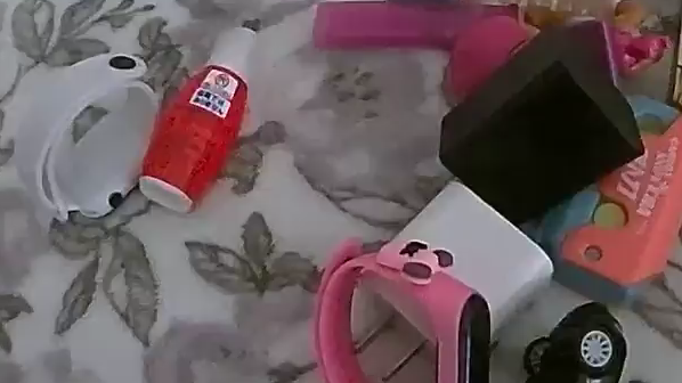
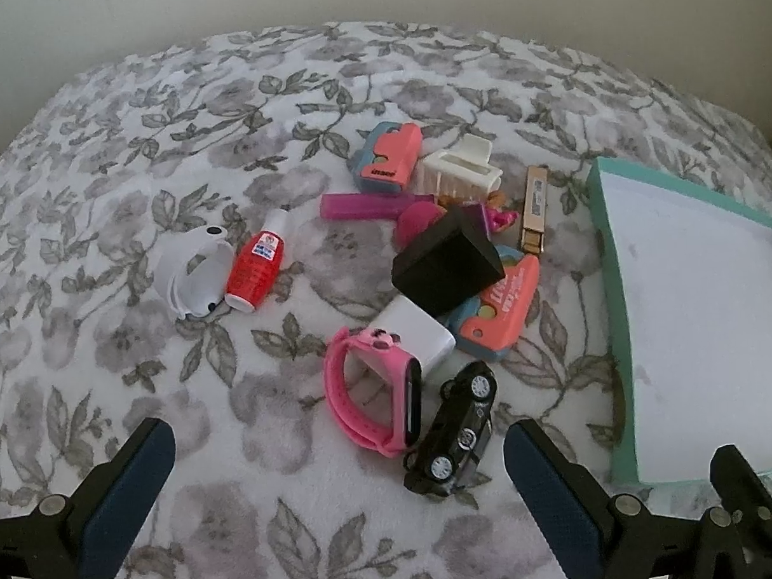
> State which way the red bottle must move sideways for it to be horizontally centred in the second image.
Right
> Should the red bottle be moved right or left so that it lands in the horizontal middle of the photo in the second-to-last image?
Right
